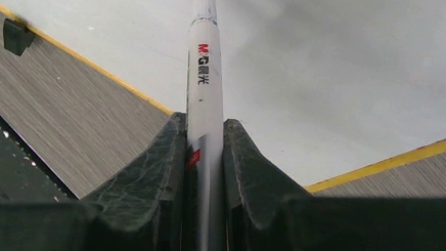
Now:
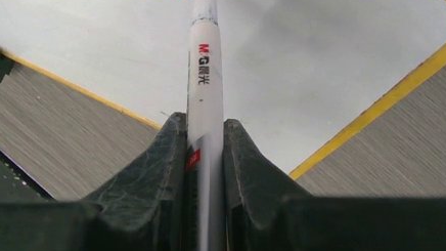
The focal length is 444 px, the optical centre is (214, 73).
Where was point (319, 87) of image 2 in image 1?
[379, 119]
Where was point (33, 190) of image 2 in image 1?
[42, 171]
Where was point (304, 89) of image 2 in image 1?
[360, 117]
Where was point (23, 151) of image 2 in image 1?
[35, 131]
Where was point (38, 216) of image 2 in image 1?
on the gripper
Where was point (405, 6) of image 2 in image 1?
out of view
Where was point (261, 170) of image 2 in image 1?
on the gripper
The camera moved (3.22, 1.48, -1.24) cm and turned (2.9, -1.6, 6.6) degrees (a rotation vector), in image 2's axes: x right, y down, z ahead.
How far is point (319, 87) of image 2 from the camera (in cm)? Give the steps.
Same point in image 1: (379, 119)
Lens distortion: small
Without the rotation = (379, 119) rotated by (-2.9, 1.6, -6.6) degrees = (400, 122)
Parallax in x = 400 - 319 = 81 px
Pixels from centre = 400 - 214 = 186 px
Depth = (focal length · move right - pixels from centre · move ahead) / parallax = (444 · 3.22 - 186 · (-1.24)) / 81 = (1429.68 - (-230.64)) / 81 = 1660.32 / 81 = 20.5 cm
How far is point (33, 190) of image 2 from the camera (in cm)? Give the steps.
Same point in image 1: (42, 171)
Lens distortion: small
Without the rotation = (42, 171) rotated by (-2.9, 1.6, -6.6) degrees = (68, 212)
Parallax in x = 68 - 33 = 35 px
Pixels from centre = 68 - 214 = -146 px
Depth = (focal length · move right - pixels from centre · move ahead) / parallax = (444 · 3.22 - (-146) · (-1.24)) / 35 = (1429.68 - 181.04) / 35 = 1248.64 / 35 = 35.7 cm
